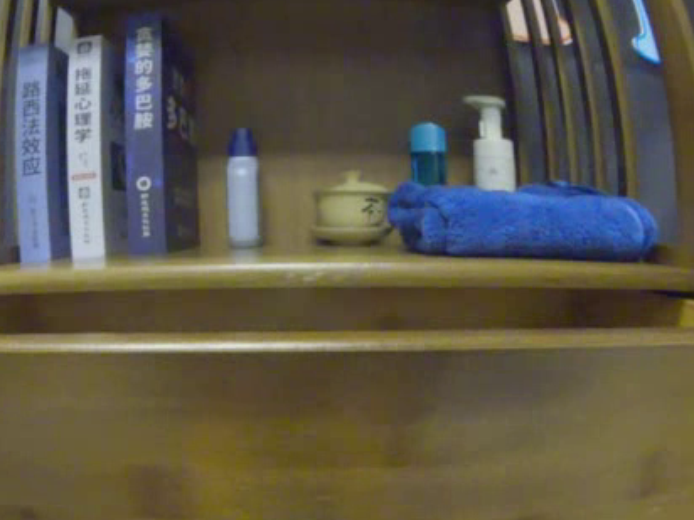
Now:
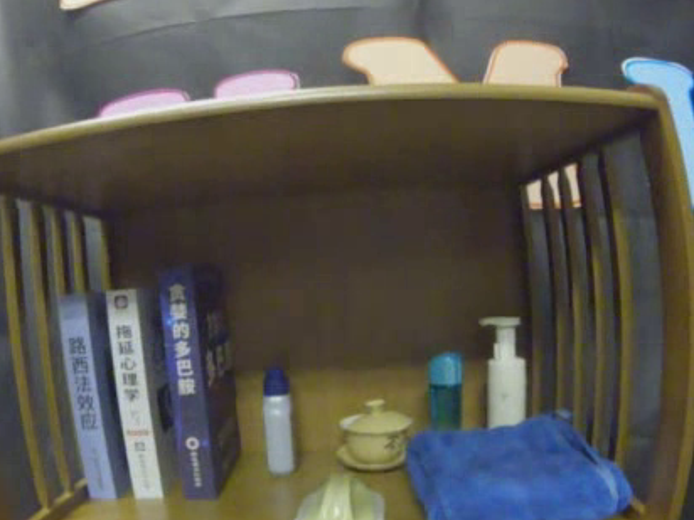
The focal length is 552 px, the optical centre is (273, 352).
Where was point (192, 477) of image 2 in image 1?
[140, 224]
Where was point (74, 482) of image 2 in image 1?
[4, 236]
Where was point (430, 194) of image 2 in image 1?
[410, 3]
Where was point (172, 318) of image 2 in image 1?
[136, 57]
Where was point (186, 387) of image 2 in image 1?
[142, 122]
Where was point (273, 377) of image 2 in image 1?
[240, 138]
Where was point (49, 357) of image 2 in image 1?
[1, 101]
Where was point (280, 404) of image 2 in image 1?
[245, 164]
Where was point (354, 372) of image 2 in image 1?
[327, 158]
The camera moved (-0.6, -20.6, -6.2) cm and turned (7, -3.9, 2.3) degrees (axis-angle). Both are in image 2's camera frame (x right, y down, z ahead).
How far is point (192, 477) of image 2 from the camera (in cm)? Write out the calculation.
Match in image 1: (140, 224)
Lens distortion: too large to triangulate
Depth by eye ~ 54.4 cm
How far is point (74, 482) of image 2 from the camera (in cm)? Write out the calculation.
Match in image 1: (4, 236)
Lens distortion: too large to triangulate
Depth by eye ~ 54.9 cm
